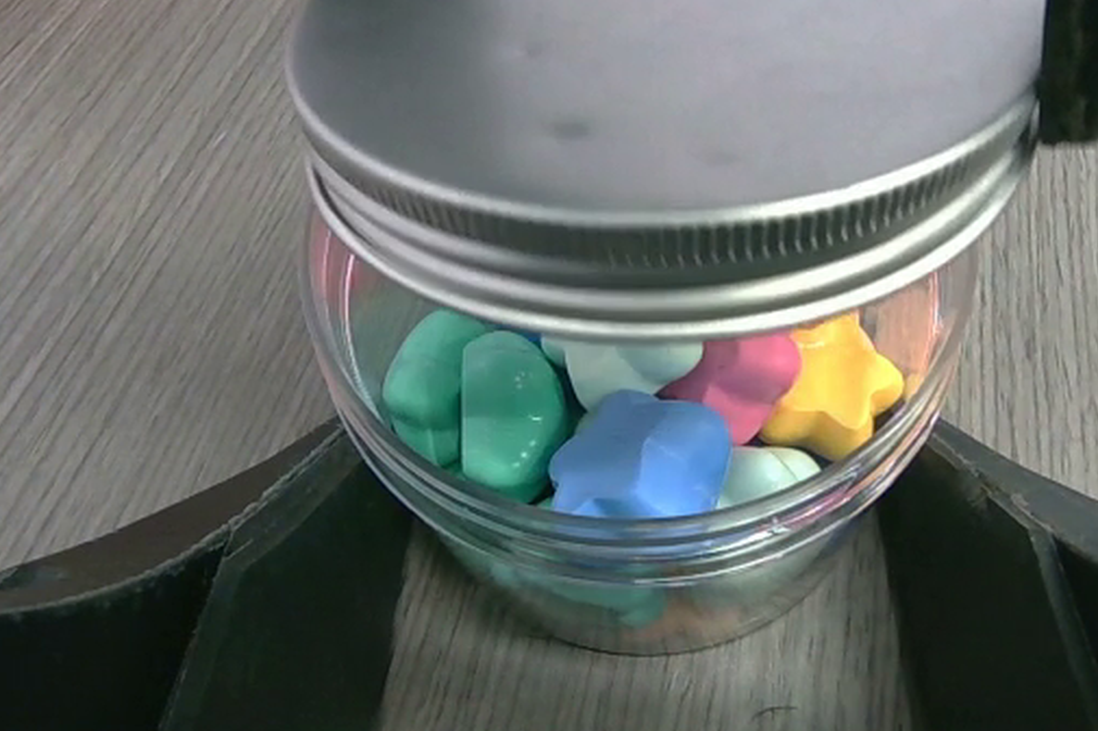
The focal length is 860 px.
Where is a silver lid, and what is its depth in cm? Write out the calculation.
Location: (659, 88)
Edge pixels: (297, 99), (1036, 73)
Size in the image = sqrt((1036 - 297)**2 + (99 - 73)**2) = 739 px
Physical size ~ 6.8 cm
Depth = focal length * physical size / size in the image = 860 * 6.8 / 739 = 7.9 cm
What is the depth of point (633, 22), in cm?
8.4
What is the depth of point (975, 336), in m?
0.166
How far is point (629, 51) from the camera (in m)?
0.081
